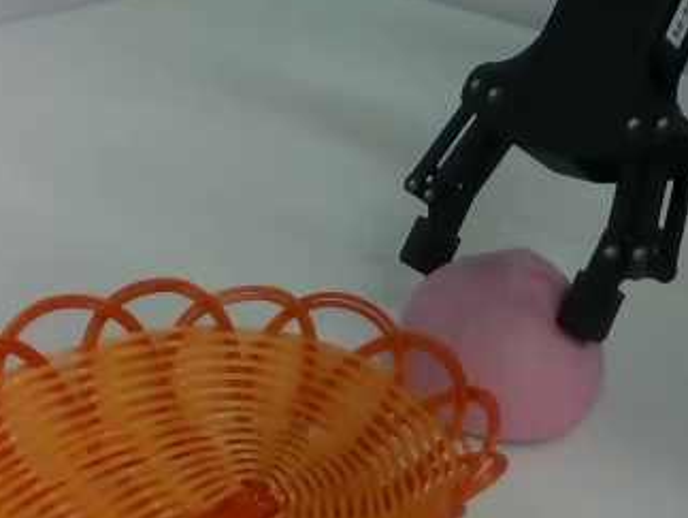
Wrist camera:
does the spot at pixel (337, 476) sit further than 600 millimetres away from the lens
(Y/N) N
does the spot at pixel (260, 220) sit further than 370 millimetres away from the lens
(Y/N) Y
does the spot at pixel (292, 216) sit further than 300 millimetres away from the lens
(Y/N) Y
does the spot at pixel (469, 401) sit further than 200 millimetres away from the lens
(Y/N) Y
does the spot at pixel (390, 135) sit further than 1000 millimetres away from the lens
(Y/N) N
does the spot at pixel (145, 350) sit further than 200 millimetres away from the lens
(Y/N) Y
